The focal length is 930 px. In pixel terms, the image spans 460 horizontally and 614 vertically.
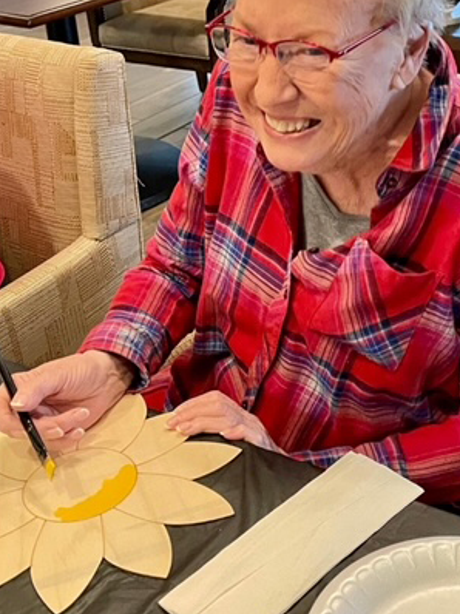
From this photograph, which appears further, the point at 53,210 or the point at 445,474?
the point at 53,210

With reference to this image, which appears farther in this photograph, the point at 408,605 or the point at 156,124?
the point at 156,124

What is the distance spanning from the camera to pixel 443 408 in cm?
112

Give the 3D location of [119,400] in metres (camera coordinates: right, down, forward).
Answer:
(-0.13, 0.11, 1.10)

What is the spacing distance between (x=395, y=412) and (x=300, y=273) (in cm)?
21

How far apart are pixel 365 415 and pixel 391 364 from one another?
0.10m

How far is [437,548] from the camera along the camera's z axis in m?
0.78

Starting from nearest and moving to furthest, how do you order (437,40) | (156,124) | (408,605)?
1. (408,605)
2. (437,40)
3. (156,124)

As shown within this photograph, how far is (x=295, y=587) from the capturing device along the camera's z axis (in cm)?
78

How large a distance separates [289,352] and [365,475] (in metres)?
0.28

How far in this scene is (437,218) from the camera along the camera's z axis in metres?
0.99

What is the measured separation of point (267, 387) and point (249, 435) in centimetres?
20

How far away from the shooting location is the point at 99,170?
63.2 inches

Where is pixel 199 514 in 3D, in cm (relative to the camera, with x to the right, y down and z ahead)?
(-3, 19, 87)

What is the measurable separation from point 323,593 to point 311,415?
42cm

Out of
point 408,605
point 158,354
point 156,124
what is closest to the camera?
point 408,605

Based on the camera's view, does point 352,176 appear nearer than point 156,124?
Yes

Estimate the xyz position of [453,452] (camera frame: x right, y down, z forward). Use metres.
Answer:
(0.25, 0.16, 1.04)

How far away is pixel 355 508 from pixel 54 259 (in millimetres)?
908

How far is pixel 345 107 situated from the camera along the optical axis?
0.97 m

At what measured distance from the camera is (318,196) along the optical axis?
1.13 metres

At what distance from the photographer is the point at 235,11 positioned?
977mm

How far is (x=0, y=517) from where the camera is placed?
888mm
